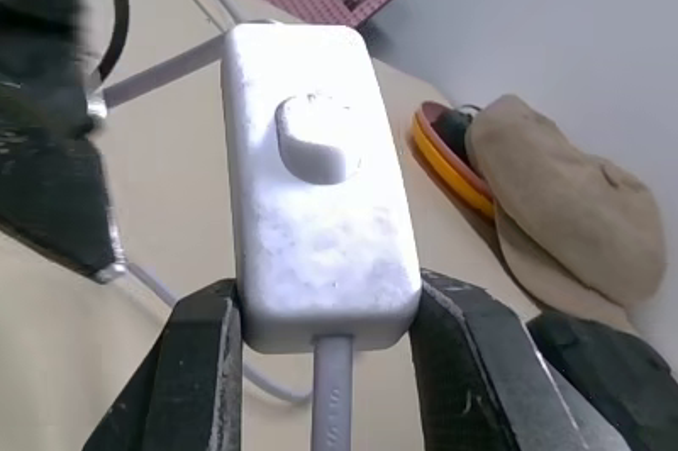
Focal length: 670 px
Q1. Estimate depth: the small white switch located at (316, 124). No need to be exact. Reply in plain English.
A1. The small white switch located at (316, 124) is at a depth of 10 centimetres.

